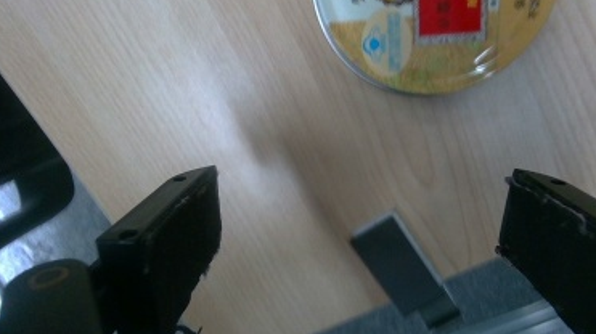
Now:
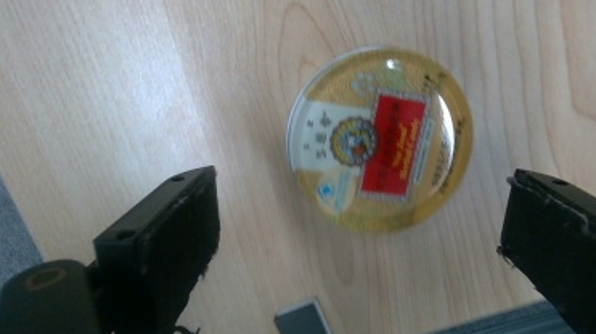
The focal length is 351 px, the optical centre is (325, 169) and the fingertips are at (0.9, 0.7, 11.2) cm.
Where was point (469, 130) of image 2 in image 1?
out of view
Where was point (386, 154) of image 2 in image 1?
out of view
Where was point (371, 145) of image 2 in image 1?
out of view
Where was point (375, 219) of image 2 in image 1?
[445, 72]
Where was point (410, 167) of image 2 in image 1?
out of view
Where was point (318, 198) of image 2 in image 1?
[367, 57]
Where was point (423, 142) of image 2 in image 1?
out of view
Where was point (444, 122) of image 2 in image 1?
out of view
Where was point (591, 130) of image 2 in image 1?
out of view
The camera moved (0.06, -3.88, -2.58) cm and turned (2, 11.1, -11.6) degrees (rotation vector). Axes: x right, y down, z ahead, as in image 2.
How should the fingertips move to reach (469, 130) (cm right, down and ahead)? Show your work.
Same point in image 1: out of view, so can't triangulate
Depth by eye ≈ 13.2 cm
Right of the camera = (x − centre x) × depth / focal length = (469 − 325) × 13.2 / 351 = 5.4 cm
Down from the camera = (y − centre y) × depth / focal length = (130 − 169) × 13.2 / 351 = -1.5 cm
Offset = (right, down, depth) − fingertips = (5.4, -1.5, 13.2) − (0.9, 0.7, 11.2) = (4.5, -2.2, 2.0) cm
Would the fingertips close on that exact spot? no
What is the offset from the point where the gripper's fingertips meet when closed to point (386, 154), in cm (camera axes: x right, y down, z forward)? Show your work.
Same point in image 1: out of view, so can't triangulate
Depth by eye ≈ 12.9 cm
Right of the camera = (x − centre x) × depth / focal length = (386 − 325) × 12.9 / 351 = 2.2 cm
Down from the camera = (y − centre y) × depth / focal length = (154 − 169) × 12.9 / 351 = -0.6 cm
Offset = (right, down, depth) − fingertips = (2.2, -0.6, 12.9) − (0.9, 0.7, 11.2) = (1.3, -1.3, 1.7) cm
Would the fingertips close on that exact spot? no
